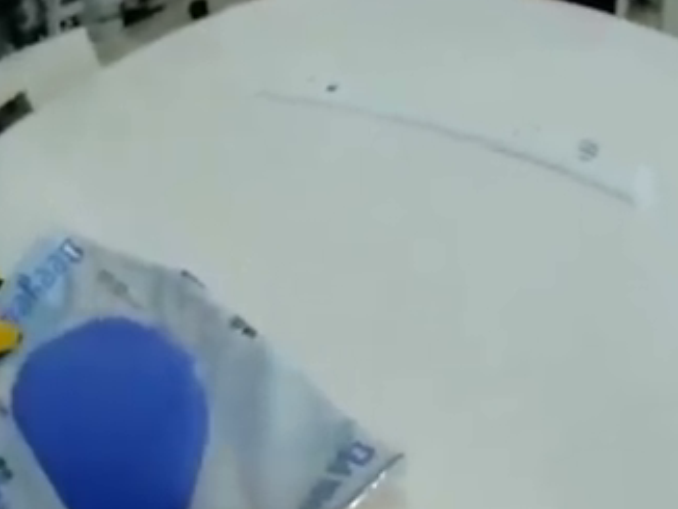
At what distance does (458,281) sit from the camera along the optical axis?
0.179 metres

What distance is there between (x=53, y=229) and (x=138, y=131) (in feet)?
0.436

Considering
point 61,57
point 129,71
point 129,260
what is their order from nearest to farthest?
1. point 129,260
2. point 129,71
3. point 61,57

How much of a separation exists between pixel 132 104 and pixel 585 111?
1.421 ft

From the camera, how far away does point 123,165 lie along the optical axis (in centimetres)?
31.2

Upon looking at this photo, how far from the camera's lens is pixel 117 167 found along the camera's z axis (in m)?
0.312

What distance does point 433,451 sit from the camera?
5.02 inches

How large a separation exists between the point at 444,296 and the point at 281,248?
0.079 meters

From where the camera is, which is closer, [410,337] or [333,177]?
[410,337]

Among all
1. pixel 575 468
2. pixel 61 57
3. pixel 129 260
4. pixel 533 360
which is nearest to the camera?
pixel 575 468

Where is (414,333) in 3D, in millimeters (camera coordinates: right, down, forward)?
(29, 29, 163)

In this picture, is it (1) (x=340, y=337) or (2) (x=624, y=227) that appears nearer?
(1) (x=340, y=337)

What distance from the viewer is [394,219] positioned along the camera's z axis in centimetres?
21.4

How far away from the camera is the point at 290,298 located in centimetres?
18.3

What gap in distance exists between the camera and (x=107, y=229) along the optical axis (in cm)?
24.7

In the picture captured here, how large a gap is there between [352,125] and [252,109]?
0.097m

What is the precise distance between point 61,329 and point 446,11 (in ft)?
2.016

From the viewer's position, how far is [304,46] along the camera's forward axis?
18.32 inches

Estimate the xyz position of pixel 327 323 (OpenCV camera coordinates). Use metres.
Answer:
(-0.004, 0.027, 0.171)

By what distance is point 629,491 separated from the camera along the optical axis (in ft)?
0.347

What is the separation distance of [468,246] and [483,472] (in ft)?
0.338

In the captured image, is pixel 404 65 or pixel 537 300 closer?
pixel 537 300

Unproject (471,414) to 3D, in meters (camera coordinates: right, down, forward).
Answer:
(0.045, 0.051, 0.135)
